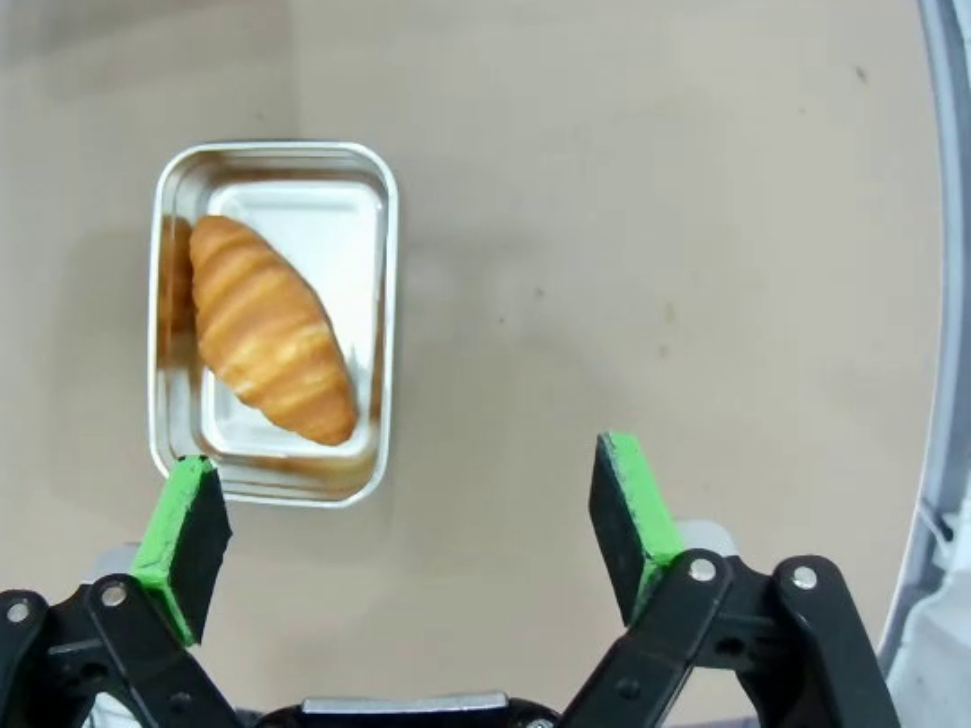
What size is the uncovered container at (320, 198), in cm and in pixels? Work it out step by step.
Physical span ≈ 19.9 cm
Edges: (264, 502), (278, 143)
Apparent span = √((278 - 264)² + (502 - 143)²) = 359 px
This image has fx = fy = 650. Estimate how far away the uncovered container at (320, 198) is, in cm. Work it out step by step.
Distance from the camera = focal length × physical span / apparent span = 650 × 19.9 / 359 = 36.0 cm
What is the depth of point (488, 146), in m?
0.370
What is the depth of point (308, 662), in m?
0.388
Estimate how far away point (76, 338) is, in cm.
38.7
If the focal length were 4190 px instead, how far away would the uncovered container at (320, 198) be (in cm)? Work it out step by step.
Distance from the camera = focal length × physical span / apparent span = 4190 × 19.9 / 359 = 232.3 cm
